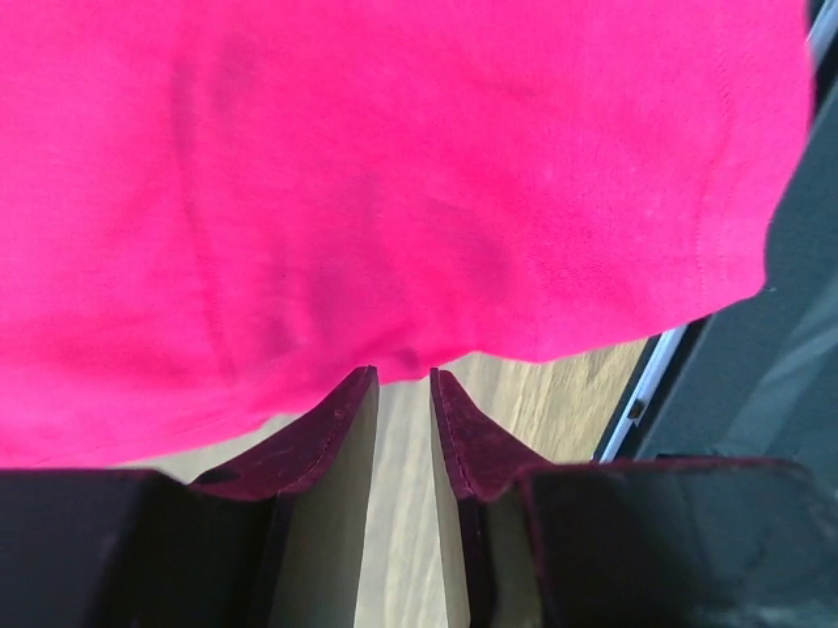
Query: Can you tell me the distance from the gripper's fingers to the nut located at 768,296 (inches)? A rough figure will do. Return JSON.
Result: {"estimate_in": null}
Query: Does this frame include the shirt? Return JSON.
Result: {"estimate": true}
